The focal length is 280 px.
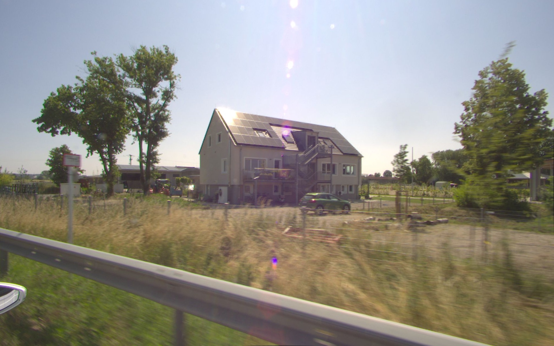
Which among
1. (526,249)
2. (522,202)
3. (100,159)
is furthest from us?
(100,159)

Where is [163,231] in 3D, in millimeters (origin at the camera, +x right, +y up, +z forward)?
(-2643, -1202, 6583)

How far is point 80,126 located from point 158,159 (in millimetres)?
9592

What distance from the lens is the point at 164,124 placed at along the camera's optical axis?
34092 millimetres

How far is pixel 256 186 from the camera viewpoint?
27263mm

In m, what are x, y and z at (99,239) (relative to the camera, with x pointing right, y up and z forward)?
(-4.76, -1.57, 7.57)

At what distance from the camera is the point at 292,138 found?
116 feet

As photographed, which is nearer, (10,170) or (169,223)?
(169,223)

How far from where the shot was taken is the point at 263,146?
30.8m

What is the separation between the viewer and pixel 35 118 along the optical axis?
101ft

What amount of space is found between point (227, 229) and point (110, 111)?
122 ft

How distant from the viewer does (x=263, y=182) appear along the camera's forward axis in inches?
1212

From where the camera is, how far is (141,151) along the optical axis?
3478cm

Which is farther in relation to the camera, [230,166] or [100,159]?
[100,159]

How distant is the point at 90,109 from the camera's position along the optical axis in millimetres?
30217

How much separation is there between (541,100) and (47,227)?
36.8m

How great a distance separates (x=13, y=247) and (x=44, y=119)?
36028 mm

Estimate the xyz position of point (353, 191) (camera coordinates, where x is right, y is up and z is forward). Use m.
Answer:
(10.51, -1.79, 39.31)

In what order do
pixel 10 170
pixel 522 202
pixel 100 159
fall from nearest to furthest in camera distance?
pixel 522 202 < pixel 100 159 < pixel 10 170

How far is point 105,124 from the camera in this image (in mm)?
36739

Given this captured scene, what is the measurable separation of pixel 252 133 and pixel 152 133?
11825 mm

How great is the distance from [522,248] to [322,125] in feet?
111

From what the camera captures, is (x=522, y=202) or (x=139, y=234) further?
(x=522, y=202)
